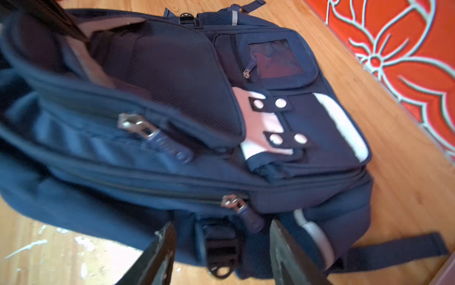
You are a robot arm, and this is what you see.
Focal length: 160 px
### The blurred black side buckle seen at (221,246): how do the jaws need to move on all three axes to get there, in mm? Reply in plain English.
For the tool tip to get to the blurred black side buckle seen at (221,246), move it 1 mm right, 39 mm down and 13 mm forward.

